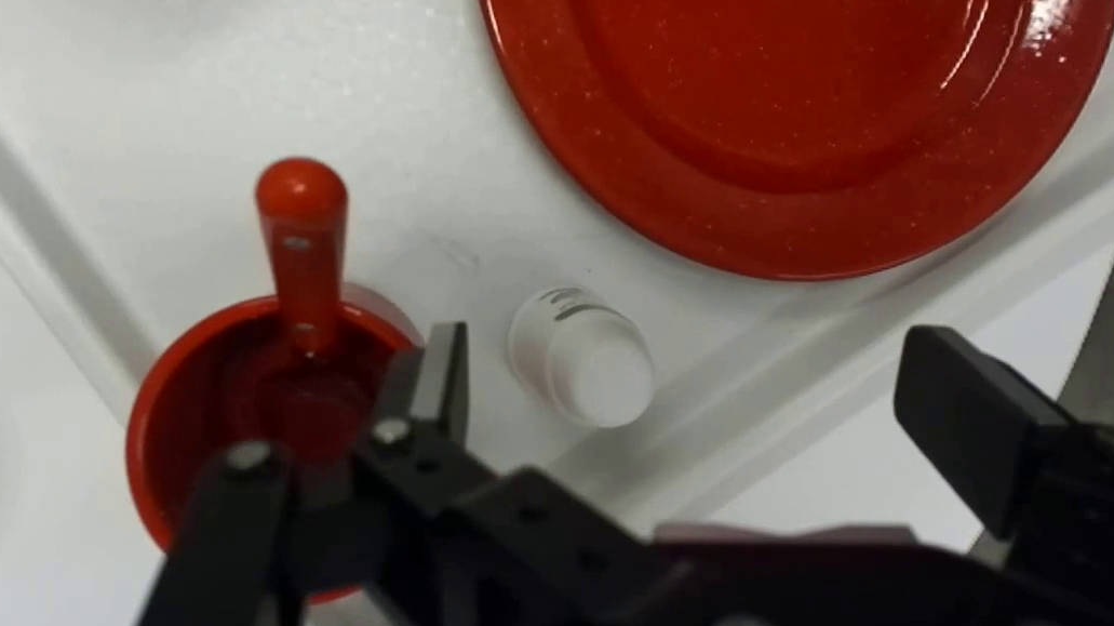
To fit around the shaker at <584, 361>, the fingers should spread 3.9 cm.
